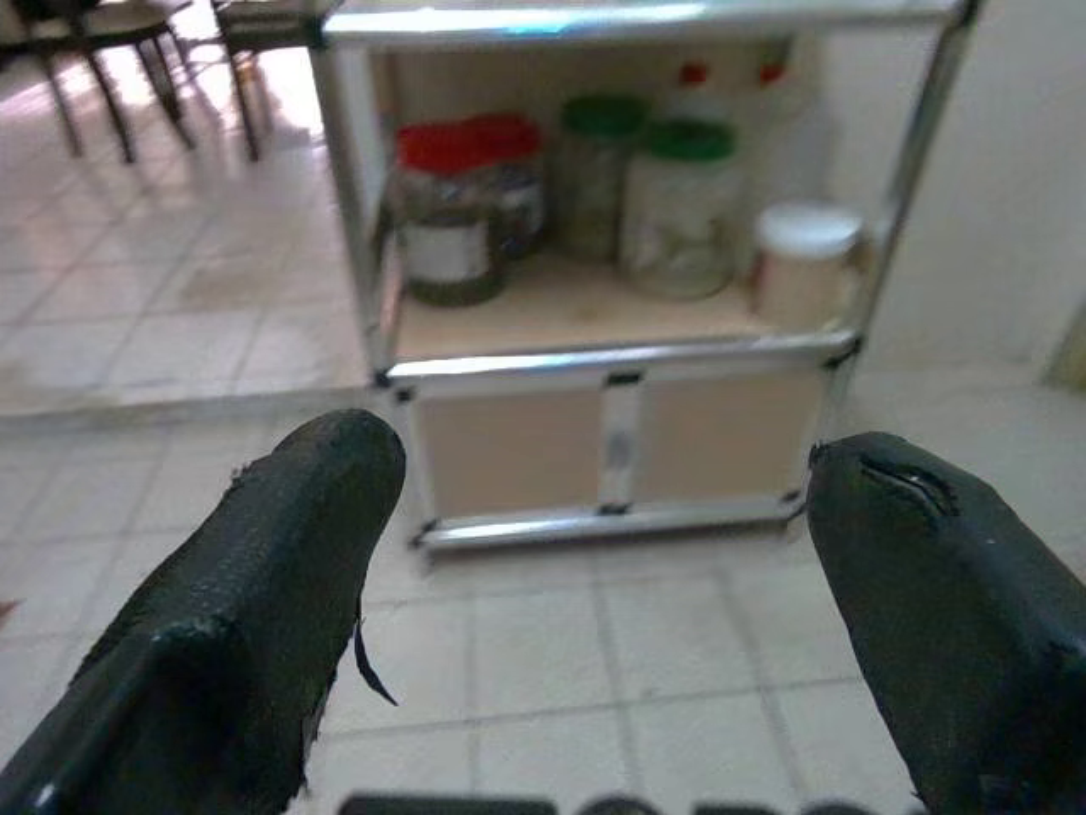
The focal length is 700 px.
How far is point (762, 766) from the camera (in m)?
0.81
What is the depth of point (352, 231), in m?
0.68
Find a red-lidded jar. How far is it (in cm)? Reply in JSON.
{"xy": [447, 224], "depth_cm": 82.5}
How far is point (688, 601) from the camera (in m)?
0.97
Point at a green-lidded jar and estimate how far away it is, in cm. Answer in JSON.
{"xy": [601, 126], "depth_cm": 87.1}
